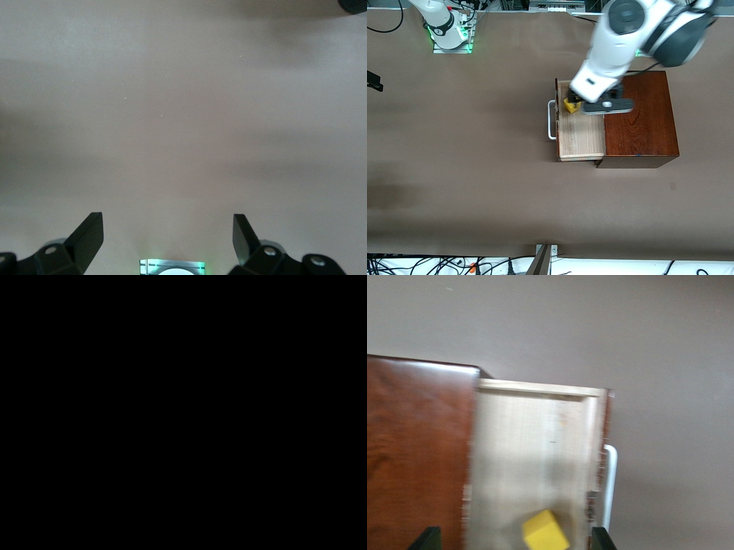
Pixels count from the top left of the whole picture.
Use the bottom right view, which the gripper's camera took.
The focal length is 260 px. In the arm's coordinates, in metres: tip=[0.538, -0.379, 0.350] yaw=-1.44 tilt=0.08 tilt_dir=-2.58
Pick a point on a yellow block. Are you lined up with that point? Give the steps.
Yellow block: at (546, 536)
Spot straight below the gripper: (521, 451)
Gap right in the image ≈ 0.034 m
Gap up in the image ≈ -0.117 m
Image right, in the arm's axes = (cos(yaw), sin(yaw)) = (cos(-1.44), sin(-1.44)) = (0.130, -0.991)
Image up, in the arm's axes = (-sin(yaw), cos(yaw)) = (0.991, 0.130)
Move = gap right · image right + gap up · image up = 0.034 · (0.130, -0.991) + (-0.117) · (0.991, 0.130) = (-0.112, -0.049) m
Target = tip + move = (0.538, -0.379) + (-0.112, -0.049) = (0.426, -0.428) m
Distance to move = √((-0.112)² + (-0.049)²) = 0.122 m
Lined up (within 0.02 m)? 0.122 ≥ 0.02, so no
